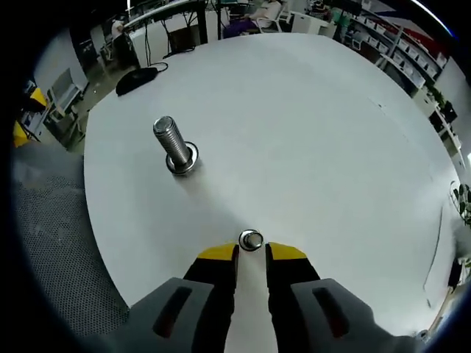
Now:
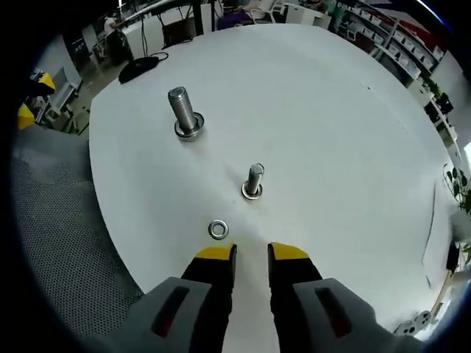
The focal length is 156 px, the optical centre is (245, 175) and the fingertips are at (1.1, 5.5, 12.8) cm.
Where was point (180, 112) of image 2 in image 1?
[170, 147]
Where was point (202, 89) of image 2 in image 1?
[200, 103]
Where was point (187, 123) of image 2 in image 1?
[179, 157]
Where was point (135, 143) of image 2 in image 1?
[127, 171]
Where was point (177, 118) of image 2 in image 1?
[167, 152]
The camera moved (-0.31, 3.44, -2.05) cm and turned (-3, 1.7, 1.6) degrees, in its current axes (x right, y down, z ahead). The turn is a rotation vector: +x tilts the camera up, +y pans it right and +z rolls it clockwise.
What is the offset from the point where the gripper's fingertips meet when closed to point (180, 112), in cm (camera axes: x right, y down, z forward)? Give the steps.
In image 1: (170, 147)
Lens distortion: too large to triangulate
Estimated depth ≈ 13.8 cm
Right of the camera ≈ -6.5 cm
Down from the camera ≈ -6.3 cm
Offset = (right, down, depth) - fingertips = (-6.5, -6.3, 13.8) - (1.1, 5.5, 12.8) = (-7.6, -11.8, 1.0) cm
Between the fingers? no
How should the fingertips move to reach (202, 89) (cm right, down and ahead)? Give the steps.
In image 1: (200, 103)
Lens distortion: too large to triangulate
Estimated depth ≈ 21.2 cm
Right of the camera ≈ -6.9 cm
Down from the camera ≈ -13.6 cm
Offset = (right, down, depth) - fingertips = (-6.9, -13.6, 21.2) - (1.1, 5.5, 12.8) = (-8.0, -19.1, 8.4) cm
Between the fingers? no
